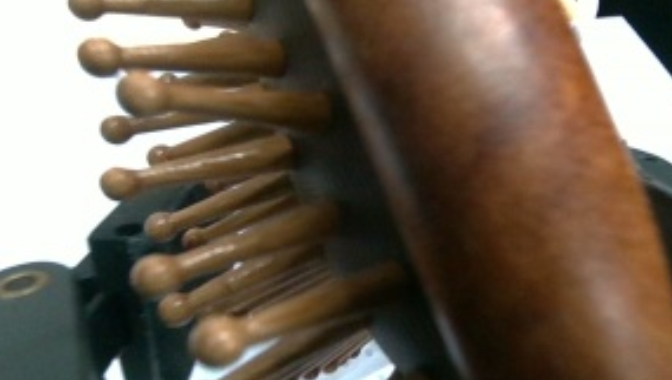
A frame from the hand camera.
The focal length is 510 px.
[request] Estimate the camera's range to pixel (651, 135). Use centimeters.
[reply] 38.4
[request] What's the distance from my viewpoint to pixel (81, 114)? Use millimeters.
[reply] 228
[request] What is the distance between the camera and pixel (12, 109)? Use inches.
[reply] 8.6
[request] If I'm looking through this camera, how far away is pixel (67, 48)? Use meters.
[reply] 0.268
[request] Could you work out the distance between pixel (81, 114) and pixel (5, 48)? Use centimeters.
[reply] 6.5
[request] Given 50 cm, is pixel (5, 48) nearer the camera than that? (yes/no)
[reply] yes
